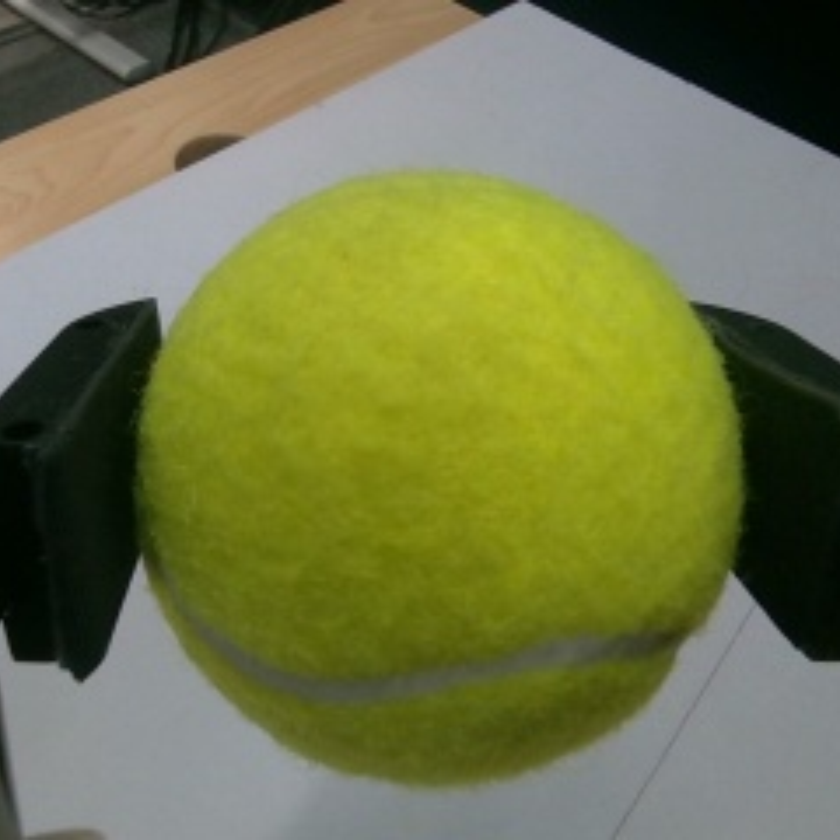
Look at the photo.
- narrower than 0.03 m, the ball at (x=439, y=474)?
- No.
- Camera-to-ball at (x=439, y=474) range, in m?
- 0.070 m.
